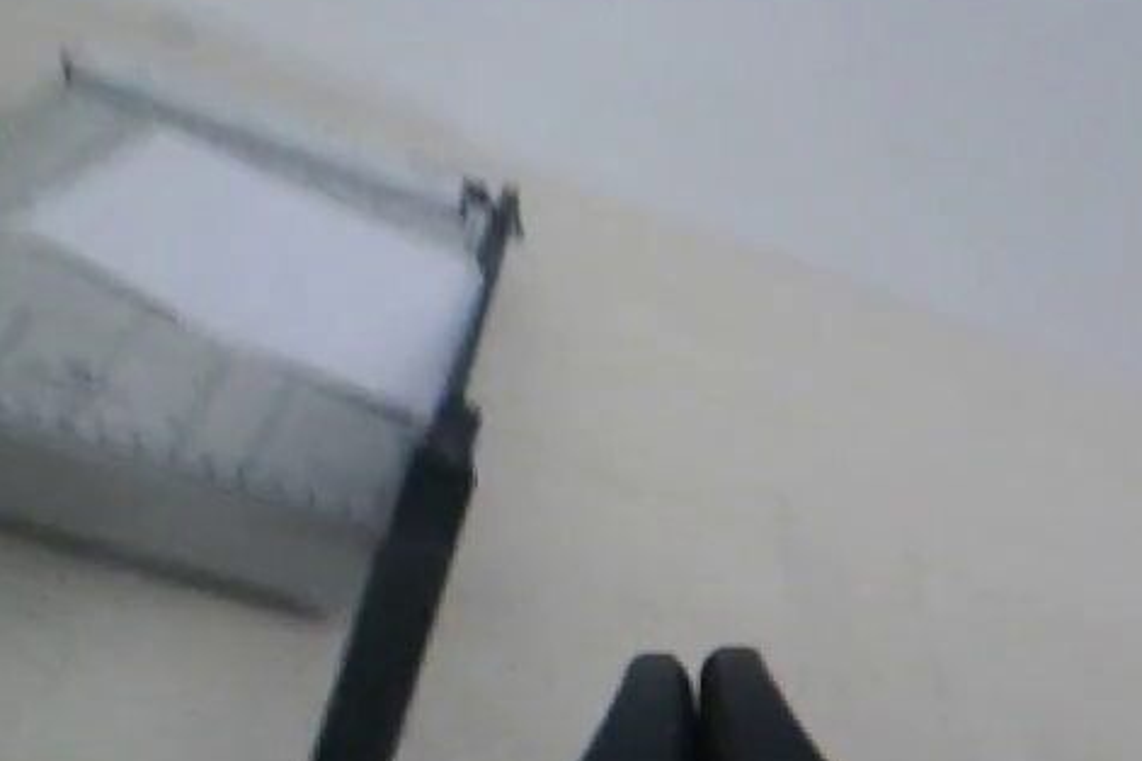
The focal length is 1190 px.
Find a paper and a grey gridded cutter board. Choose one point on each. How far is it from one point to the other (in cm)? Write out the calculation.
Paper: at (255, 260), depth: about 44.7 cm
Grey gridded cutter board: at (90, 420), depth: about 35.3 cm
Difference across the image: about 6.1 cm
Depth difference = 44.7 - 35.3 = 9.4 cm
Distance = sqrt(difference across the image^2 + depth difference^2) = sqrt(6.1^2 + 9.4^2) = 11.2 cm
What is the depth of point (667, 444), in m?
0.521
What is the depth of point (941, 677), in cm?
46.2
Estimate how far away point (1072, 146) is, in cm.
65.2
